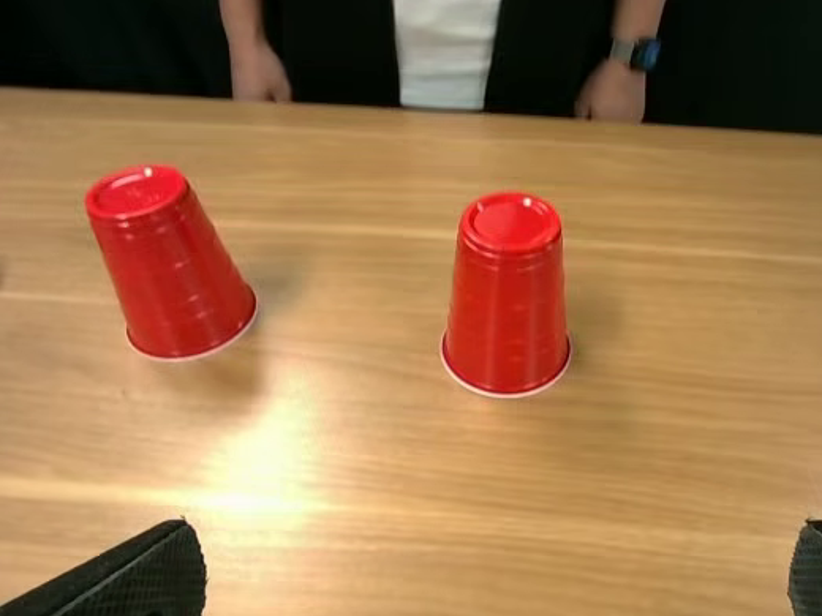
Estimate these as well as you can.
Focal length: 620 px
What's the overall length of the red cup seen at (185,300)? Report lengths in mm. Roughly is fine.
136 mm.

